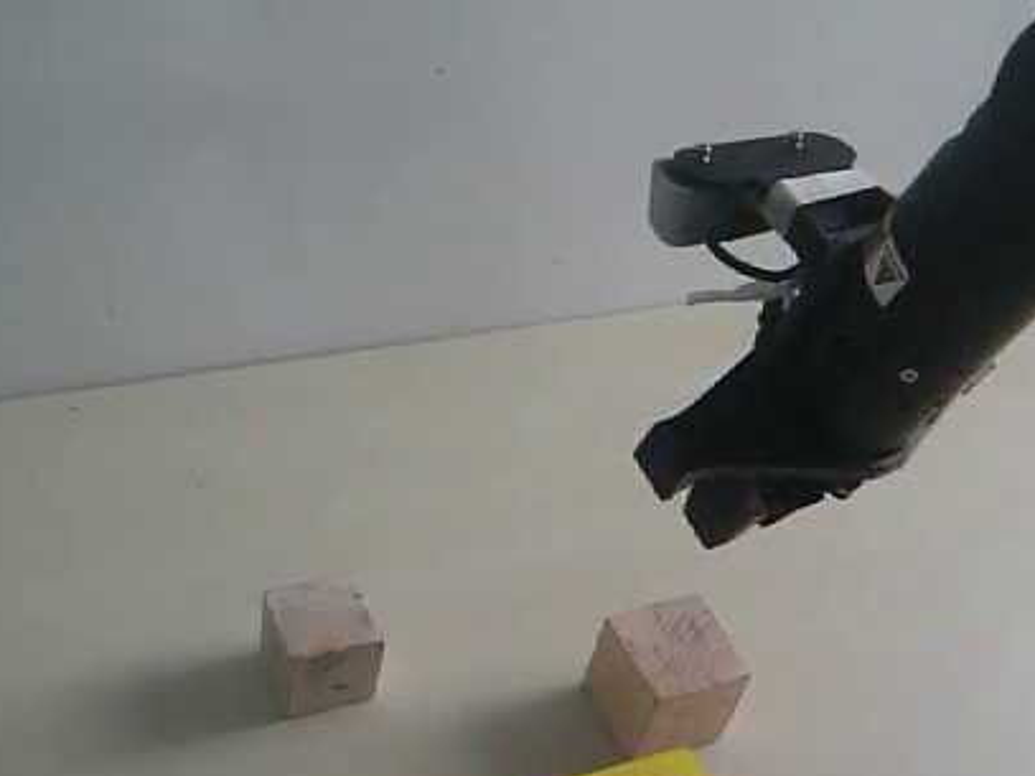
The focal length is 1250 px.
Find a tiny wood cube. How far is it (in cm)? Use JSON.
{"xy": [664, 680], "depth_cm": 53.1}
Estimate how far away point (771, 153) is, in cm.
48.3
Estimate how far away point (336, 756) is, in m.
0.52
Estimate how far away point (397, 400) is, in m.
0.69
